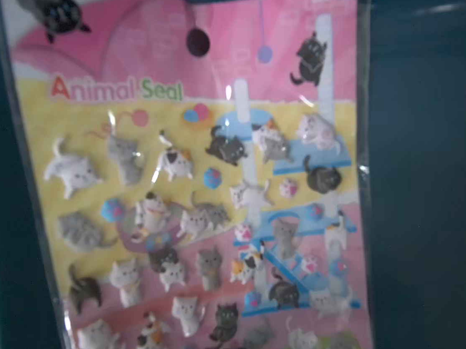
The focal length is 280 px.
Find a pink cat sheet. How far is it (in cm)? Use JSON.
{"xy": [188, 109], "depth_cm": 8.9}
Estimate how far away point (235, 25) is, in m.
0.088
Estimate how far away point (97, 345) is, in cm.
8.5
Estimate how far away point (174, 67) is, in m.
0.085
